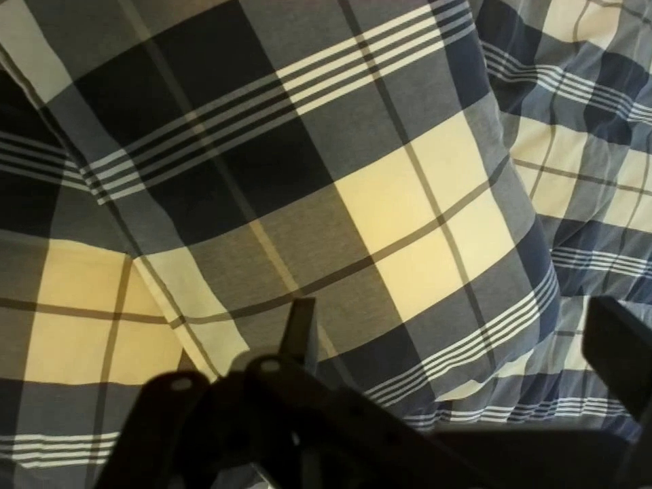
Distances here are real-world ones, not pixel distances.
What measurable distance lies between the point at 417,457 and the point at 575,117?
2.933 ft

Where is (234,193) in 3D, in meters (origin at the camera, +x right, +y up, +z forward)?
(-0.076, 0.043, 0.427)

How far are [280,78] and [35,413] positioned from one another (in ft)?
1.47

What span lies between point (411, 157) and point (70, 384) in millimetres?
448

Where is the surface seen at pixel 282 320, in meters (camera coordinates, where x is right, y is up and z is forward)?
(-0.040, -0.072, 0.472)

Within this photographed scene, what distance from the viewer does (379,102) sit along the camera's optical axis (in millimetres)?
424

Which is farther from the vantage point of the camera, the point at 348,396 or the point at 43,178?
the point at 43,178

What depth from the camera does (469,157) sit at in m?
0.47

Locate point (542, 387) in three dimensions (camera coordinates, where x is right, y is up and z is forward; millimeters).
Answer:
(403, -267, 899)

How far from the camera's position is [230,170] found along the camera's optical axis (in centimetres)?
42.1

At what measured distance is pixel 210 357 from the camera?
53.5 cm

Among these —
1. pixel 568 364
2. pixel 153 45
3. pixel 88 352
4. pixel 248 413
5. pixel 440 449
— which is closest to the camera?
pixel 440 449

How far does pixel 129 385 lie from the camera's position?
1.956ft

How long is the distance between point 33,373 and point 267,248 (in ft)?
1.03

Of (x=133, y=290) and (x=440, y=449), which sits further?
(x=133, y=290)

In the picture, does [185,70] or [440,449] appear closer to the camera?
[440,449]

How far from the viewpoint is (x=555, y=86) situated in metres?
0.80

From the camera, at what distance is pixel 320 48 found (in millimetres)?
404

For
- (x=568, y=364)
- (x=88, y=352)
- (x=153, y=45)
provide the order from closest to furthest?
1. (x=153, y=45)
2. (x=88, y=352)
3. (x=568, y=364)

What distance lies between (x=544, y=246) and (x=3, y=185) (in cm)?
59.4

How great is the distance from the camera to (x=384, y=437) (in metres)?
0.08

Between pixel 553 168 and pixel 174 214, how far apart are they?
25.29 inches

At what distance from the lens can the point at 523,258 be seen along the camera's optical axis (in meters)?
0.54
